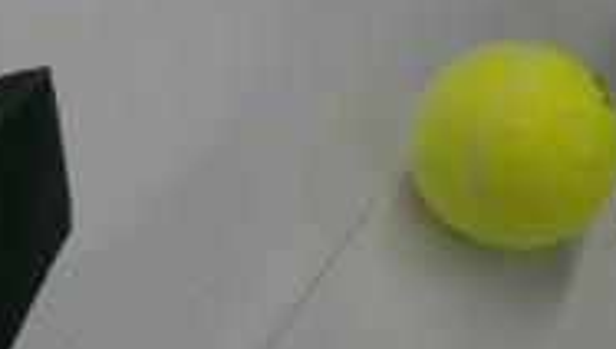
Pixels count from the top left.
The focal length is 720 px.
depth of the point at (268,268)
Answer in a sentence.
Answer: The point at (268,268) lies at roughly 22.6 cm from the camera.
how far between the point at (396,317) and the point at (209,205)
Answer in a sentence.
Answer: The straight-line distance between the point at (396,317) and the point at (209,205) is 7.0 cm.
Give the 3D distance separating the point at (499,169) and the point at (426,186). Answer in a sentence.
Answer: The Euclidean distance from the point at (499,169) to the point at (426,186) measures 3.0 cm.
